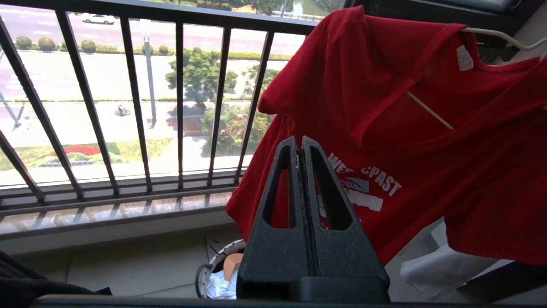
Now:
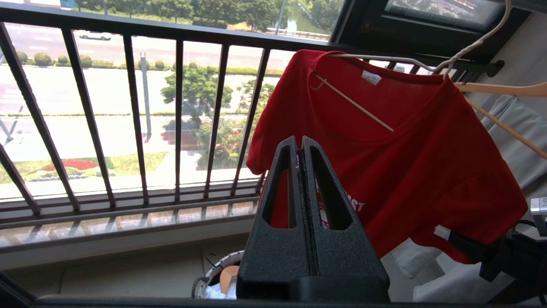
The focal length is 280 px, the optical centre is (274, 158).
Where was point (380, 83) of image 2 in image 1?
moved
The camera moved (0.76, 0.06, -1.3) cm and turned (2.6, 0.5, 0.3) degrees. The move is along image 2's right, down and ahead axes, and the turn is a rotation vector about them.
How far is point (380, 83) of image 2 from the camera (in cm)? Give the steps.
Match in image 1: it moved, so can't triangulate
Depth ~ 44.6 cm
